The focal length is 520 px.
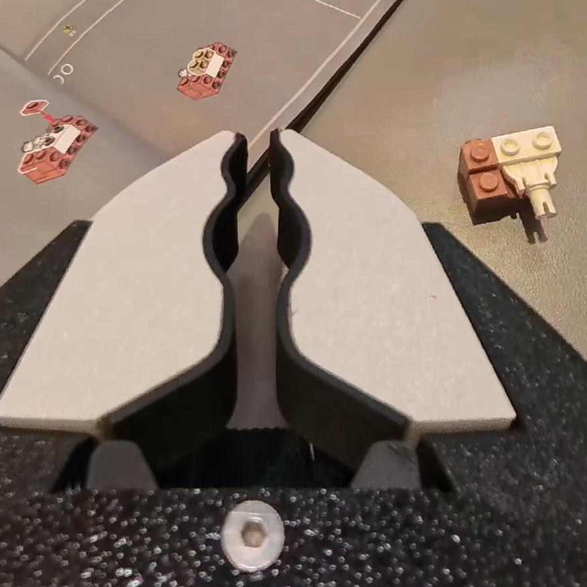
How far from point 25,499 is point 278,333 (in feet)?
0.12

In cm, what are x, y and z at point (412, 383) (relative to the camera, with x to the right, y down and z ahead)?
(1.5, 1.0, 7.2)

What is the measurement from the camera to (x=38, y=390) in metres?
0.07

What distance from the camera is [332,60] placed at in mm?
171

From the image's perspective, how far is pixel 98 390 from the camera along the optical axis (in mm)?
69

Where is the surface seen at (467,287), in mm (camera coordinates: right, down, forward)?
(27, -2, 85)

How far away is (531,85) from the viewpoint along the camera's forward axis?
0.521 feet

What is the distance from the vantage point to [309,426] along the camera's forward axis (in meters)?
0.08

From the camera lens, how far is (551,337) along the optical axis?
7.9 cm

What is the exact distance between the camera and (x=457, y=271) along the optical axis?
8.8 centimetres

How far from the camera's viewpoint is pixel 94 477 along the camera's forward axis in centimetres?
6.1

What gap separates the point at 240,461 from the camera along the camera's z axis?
0.15m

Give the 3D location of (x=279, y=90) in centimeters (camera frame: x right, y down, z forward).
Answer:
(-0.5, -7.2, 17.2)
